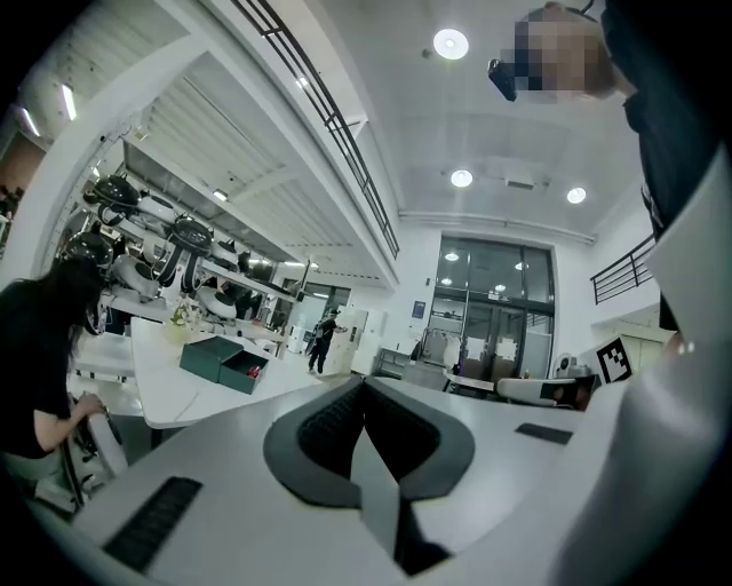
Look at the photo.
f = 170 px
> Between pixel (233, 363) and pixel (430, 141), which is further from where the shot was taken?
Pixel (430, 141)
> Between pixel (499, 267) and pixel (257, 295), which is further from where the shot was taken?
Pixel (499, 267)
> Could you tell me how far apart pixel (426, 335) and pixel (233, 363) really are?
Approx. 13.7 ft
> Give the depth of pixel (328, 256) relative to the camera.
Approx. 13.9 ft
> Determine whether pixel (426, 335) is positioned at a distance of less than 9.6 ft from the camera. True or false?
False
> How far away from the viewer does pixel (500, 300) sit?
Approx. 12.7 ft
